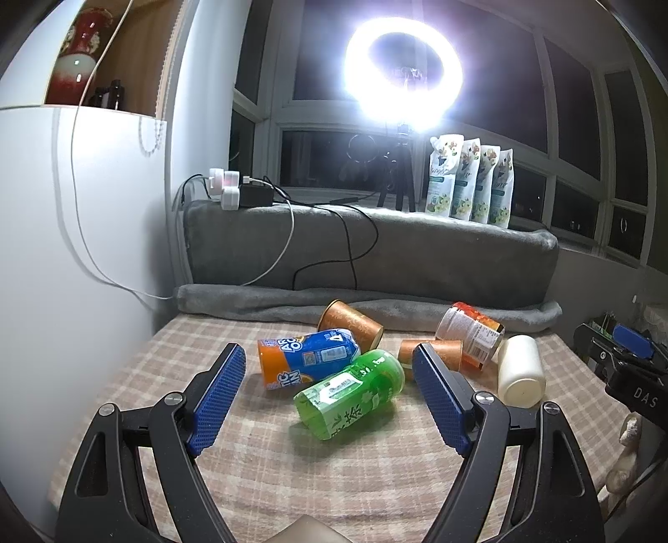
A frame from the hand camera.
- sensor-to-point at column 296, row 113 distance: 1033 millimeters
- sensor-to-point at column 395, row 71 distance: 433 millimeters
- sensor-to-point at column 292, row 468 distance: 200 millimeters
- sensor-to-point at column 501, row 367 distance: 291 millimeters
